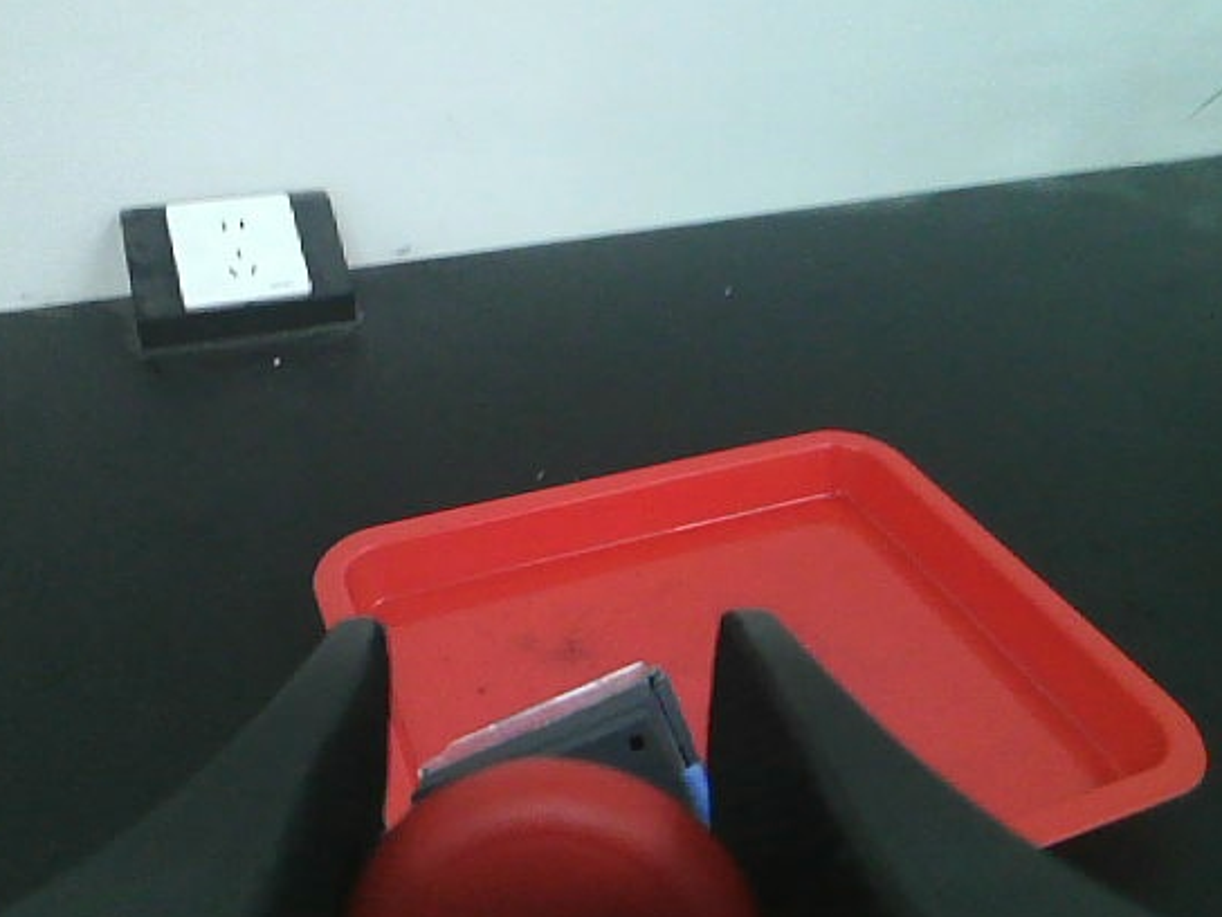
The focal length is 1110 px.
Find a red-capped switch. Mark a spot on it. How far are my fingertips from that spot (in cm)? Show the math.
Where the fingertips would meet: pixel (562, 692), depth ≈ 12.0 cm
Red-capped switch: pixel (555, 893), depth ≈ 7.9 cm
Ahead = object depth - fingertip depth = 7.9 - 12.0 = -4.1 cm
Right of the fingertips ≈ -0.1 cm
Down from the fingertips ≈ 0.4 cm
Distance = √(ahead² + right² + down²) = √((-4.1)² + (-0.1)² + 0.4²) = 4.1 cm
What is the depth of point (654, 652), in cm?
53.5
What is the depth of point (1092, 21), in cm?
101.6
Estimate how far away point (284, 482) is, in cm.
64.3
